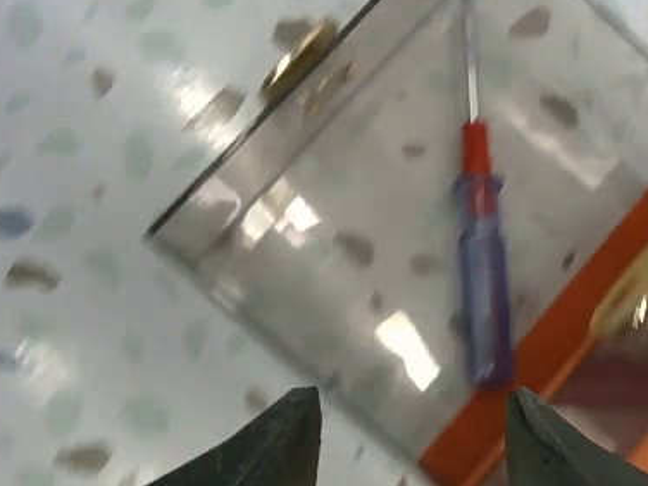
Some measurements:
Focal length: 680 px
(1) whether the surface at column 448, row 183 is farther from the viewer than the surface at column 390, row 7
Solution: Yes.
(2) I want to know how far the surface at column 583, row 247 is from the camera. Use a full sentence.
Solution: Looking through the camera, the surface at column 583, row 247 is about 0.282 m away.
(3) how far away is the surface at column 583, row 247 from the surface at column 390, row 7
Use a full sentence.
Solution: distance from the surface at column 390, row 7 to the surface at column 583, row 247 is roughly 0.127 m
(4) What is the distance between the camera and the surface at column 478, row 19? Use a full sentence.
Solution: The camera is separated from the surface at column 478, row 19 by 0.295 m.
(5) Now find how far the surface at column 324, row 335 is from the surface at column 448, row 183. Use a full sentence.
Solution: The surface at column 448, row 183 and the surface at column 324, row 335 sit about 0.082 m from each other.
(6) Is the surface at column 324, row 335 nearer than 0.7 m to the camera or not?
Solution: Yes.
